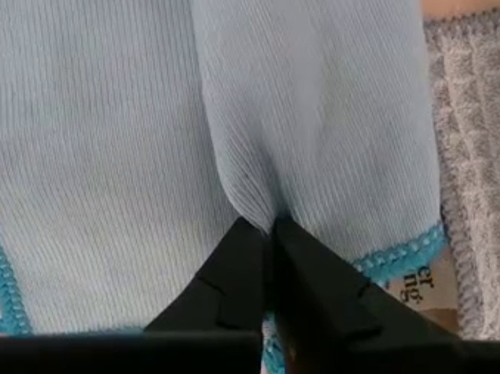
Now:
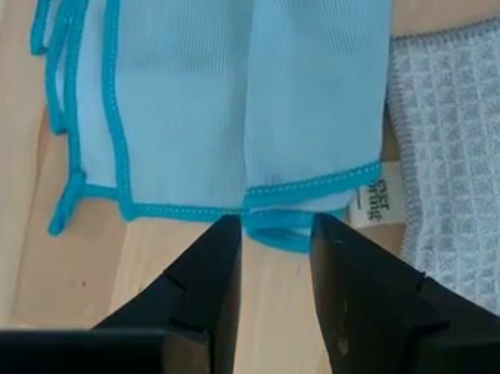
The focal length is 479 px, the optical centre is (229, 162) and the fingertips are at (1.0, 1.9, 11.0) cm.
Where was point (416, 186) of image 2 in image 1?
[472, 258]
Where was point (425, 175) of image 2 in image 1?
[482, 239]
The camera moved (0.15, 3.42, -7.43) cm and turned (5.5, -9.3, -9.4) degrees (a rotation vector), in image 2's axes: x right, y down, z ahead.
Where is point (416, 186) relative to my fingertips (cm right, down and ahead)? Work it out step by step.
Match in image 1: (472, 258)
Lens distortion: small
With the camera's turn undone = (472, 258) rotated by (-5.5, 9.3, 9.4) degrees = (562, 371)
Disparity in y = 371 − 186 = 185 px
Pixels from centre = 371 − 162 = 209 px
Depth = (focal length × move down − pixels from centre × move ahead) / disparity = (479 × 3.42 − 209 × (-7.43)) / 185 = (1638.18 − (-1552.87)) / 185 = 3191.05 / 185 = 17.2 cm
Right of the camera = (x − centre x) × depth / focal length = (416 − 229) × 17.2 / 479 = 6.7 cm
Down from the camera = (y − centre y) × depth / focal length = (186 − 162) × 17.2 / 479 = 0.9 cm
Offset = (right, down, depth) − fingertips = (6.7, 0.9, 17.2) − (1.0, 1.9, 11.0) = (5.7, -1.0, 6.2) cm
Between the fingers? no
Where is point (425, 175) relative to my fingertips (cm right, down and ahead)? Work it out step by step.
Match in image 1: (482, 239)
Lens distortion: small
With the camera's turn undone = (482, 239) rotated by (-5.5, 9.3, 9.4) degrees = (577, 351)
Disparity in y = 351 − 175 = 176 px
Pixels from centre = 351 − 162 = 189 px
Depth = (focal length × move down − pixels from centre × move ahead) / disparity = (479 × 3.42 − 189 × (-7.43)) / 176 = (1638.18 − (-1404.27)) / 176 = 3042.45 / 176 = 17.3 cm
Right of the camera = (x − centre x) × depth / focal length = (425 − 229) × 17.3 / 479 = 7.1 cm
Down from the camera = (y − centre y) × depth / focal length = (175 − 162) × 17.3 / 479 = 0.5 cm
Offset = (right, down, depth) − fingertips = (7.1, 0.5, 17.3) − (1.0, 1.9, 11.0) = (6.1, -1.4, 6.3) cm
Between the fingers? no
